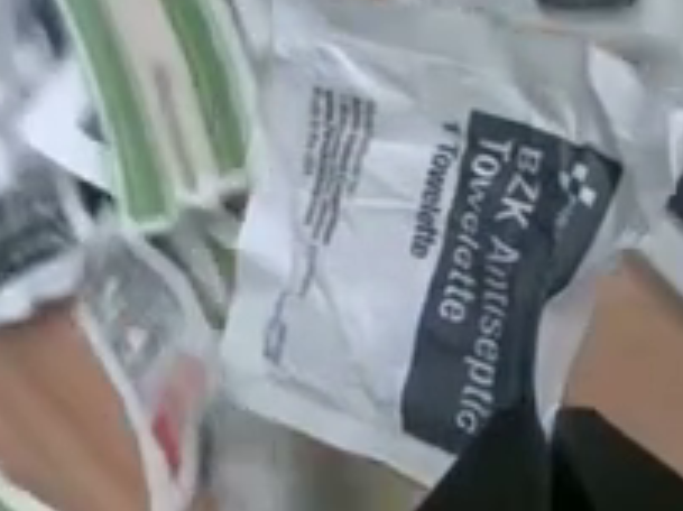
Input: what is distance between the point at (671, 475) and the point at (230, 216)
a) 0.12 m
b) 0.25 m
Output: a)
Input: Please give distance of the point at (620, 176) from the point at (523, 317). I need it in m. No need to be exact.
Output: 0.02 m.
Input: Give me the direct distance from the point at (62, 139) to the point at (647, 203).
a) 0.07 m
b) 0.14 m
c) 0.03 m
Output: b)
